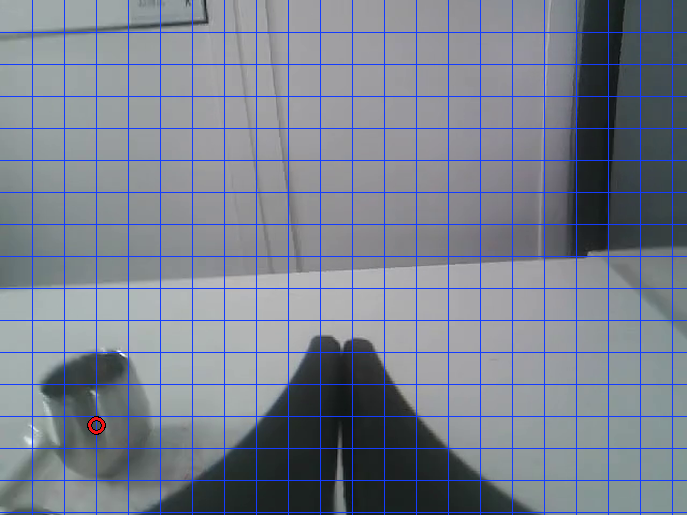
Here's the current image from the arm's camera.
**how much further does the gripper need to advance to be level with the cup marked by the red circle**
22.7 centimeters

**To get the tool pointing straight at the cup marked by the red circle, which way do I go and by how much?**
left by 18.2 centimeters / down by 20.2 centimeters

